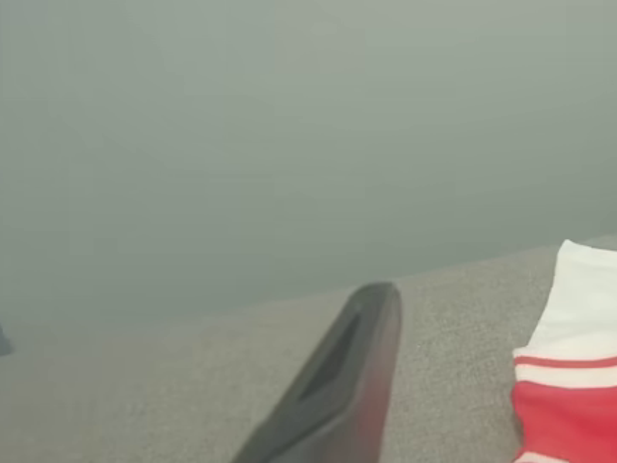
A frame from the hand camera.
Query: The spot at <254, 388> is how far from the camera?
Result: 0.312 meters
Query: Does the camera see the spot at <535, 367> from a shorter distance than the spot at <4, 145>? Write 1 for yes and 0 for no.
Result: 1
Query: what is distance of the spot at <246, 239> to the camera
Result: 0.681 meters
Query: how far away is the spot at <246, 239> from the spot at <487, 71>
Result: 0.264 meters
